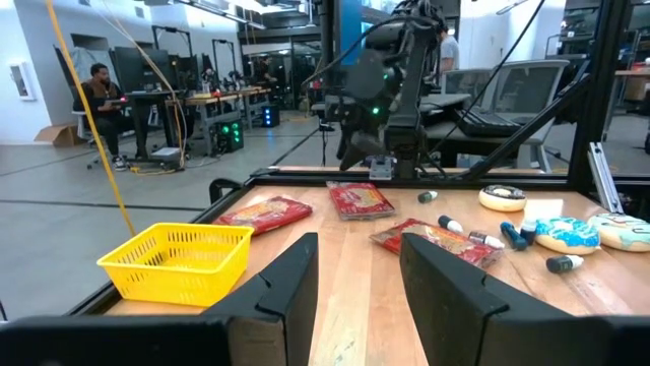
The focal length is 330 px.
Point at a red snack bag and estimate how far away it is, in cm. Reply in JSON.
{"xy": [362, 203], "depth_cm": 63.1}
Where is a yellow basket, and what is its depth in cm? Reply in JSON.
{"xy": [158, 270], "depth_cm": 35.9}
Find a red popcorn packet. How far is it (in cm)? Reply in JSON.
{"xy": [278, 211], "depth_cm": 58.6}
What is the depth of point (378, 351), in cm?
31.1
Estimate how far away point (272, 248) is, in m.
0.505
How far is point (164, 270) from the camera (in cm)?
35.8
